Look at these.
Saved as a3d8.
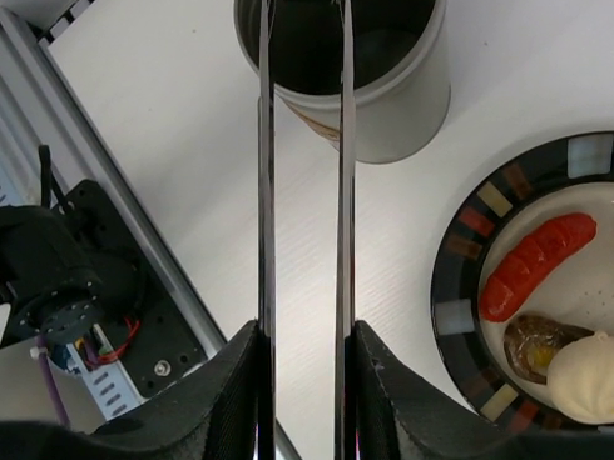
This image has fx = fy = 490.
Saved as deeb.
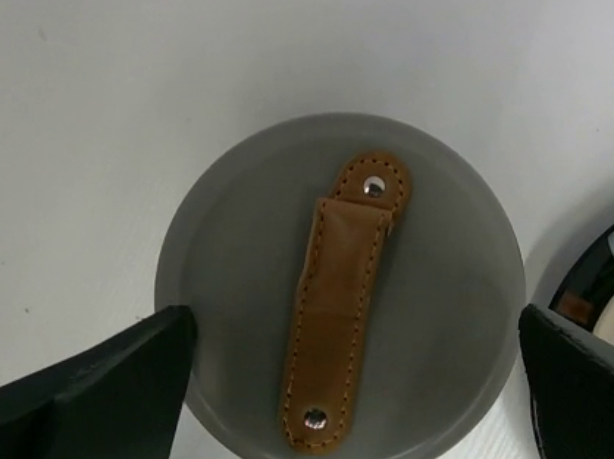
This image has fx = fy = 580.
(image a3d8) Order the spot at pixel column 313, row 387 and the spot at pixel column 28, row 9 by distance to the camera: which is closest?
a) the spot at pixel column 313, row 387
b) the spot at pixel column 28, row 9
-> a)
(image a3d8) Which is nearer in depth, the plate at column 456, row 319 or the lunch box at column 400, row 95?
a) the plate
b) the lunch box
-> b)
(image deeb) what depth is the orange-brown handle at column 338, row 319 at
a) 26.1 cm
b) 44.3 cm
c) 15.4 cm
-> c)
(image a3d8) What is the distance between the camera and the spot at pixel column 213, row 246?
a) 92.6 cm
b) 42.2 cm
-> b)
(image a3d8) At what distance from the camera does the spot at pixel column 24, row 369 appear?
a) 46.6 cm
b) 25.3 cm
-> a)
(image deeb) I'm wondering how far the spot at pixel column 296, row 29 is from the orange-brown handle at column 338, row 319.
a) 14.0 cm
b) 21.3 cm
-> b)
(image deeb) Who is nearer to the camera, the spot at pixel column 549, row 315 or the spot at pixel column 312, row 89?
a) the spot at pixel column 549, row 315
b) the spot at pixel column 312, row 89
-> a)
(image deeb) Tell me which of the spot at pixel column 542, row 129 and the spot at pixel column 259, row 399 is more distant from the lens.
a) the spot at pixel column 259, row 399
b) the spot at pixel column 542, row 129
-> b)
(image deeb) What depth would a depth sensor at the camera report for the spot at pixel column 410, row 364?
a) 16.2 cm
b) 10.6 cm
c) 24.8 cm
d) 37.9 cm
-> a)
